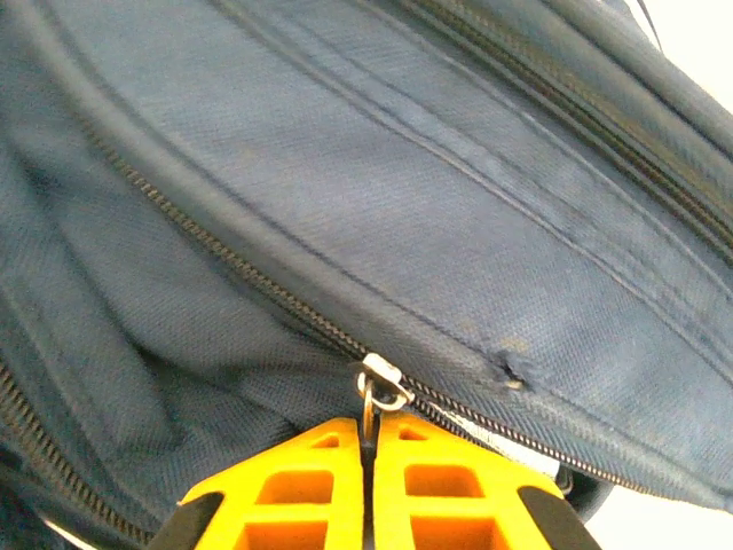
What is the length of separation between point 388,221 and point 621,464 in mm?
72

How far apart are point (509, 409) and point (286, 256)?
0.172 feet

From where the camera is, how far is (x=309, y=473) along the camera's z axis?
72 mm

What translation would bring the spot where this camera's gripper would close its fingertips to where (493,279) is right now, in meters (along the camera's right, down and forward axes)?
(0.027, -0.033, 0.000)

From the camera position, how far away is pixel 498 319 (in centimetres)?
9.0

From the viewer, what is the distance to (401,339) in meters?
0.086

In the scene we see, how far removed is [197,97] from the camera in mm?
95

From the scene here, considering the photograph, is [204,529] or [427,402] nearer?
[204,529]

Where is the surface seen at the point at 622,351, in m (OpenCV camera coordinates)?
(0.060, 0.018, 0.102)

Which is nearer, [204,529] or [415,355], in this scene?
[204,529]

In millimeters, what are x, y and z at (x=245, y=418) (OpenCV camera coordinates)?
(-26, 33, 101)

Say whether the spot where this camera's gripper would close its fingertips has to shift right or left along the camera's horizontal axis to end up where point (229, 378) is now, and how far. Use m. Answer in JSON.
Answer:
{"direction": "left", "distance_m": 0.030}

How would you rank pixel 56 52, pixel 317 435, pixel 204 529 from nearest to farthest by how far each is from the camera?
pixel 204 529
pixel 317 435
pixel 56 52

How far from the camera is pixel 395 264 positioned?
0.092 m

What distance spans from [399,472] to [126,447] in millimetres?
67

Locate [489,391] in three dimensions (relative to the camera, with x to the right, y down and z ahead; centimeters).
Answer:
(2.4, 2.3, 8.5)

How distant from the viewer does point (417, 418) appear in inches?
3.31

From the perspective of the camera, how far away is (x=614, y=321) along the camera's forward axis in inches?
4.05

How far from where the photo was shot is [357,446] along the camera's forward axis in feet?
0.250

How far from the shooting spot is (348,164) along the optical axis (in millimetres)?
97

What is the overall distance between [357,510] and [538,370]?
1.89 inches

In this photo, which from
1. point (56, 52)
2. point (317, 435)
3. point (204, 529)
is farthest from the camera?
point (56, 52)

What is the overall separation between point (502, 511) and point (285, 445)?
3.7 centimetres

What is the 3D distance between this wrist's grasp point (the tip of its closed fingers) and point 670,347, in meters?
0.078

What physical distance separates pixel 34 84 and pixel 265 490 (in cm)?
10.5
